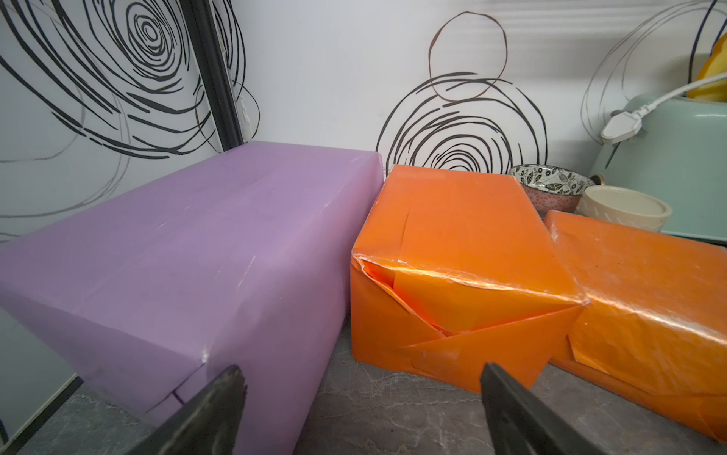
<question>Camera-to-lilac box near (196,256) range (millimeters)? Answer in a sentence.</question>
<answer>The camera is 132 mm from the lilac box near (196,256).</answer>
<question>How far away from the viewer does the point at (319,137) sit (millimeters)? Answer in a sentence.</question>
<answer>That's 501 mm.</answer>
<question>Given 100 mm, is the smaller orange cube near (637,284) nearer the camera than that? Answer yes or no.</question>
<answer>No</answer>
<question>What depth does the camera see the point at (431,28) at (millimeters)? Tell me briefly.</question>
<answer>Roughly 398 mm from the viewpoint.</answer>
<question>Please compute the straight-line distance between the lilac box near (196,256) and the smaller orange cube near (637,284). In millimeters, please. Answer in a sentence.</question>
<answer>It comes to 299 mm.</answer>
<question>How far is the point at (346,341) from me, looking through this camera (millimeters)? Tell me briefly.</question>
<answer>About 242 mm from the camera.</answer>
